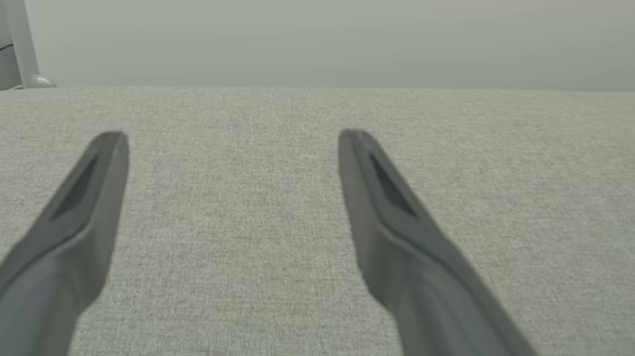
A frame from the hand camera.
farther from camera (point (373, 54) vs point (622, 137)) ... Point (373, 54)
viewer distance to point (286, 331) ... 25.4 centimeters
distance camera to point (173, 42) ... 67.1 centimeters
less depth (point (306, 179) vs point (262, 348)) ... Point (262, 348)
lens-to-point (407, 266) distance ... 8.2 centimeters
